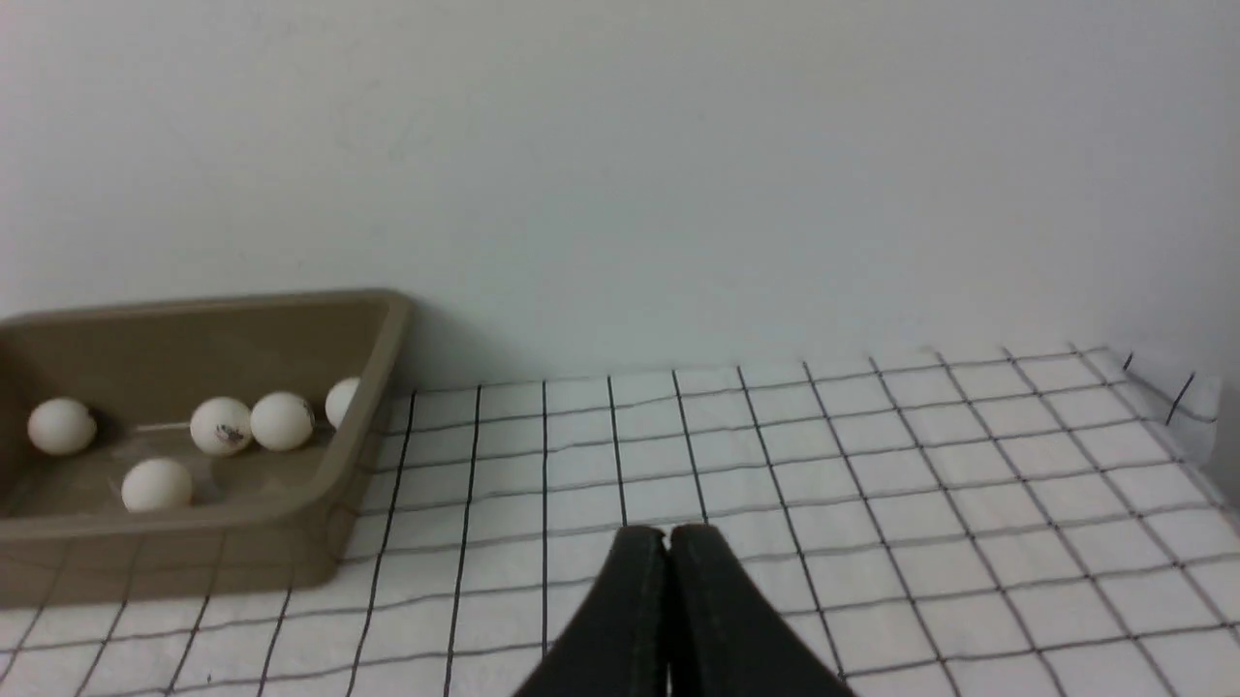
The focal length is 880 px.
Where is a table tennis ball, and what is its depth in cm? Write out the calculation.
Pixel: (62, 429)
Opposite edges: (45, 402), (76, 452)
Size in the image = sqrt((76 - 45)**2 + (452 - 402)**2) = 59 px
True size ~ 4.0 cm
Distance = focal length * true size / size in the image = 880 * 4.0 / 59 = 59.7 cm
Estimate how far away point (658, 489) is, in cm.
54.4
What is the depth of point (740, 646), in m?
0.084
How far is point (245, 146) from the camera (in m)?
0.548
